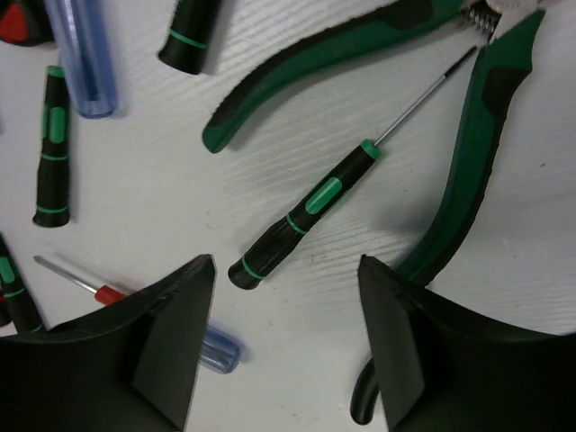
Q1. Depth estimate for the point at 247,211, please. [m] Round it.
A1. About 0.18 metres.

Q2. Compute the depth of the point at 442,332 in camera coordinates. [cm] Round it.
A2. About 7 centimetres.

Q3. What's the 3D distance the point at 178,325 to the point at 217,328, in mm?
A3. About 128 millimetres.

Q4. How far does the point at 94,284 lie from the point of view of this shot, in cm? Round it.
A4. About 25 centimetres.

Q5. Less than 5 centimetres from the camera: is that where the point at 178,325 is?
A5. No.

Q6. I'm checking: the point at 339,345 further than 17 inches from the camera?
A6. No.

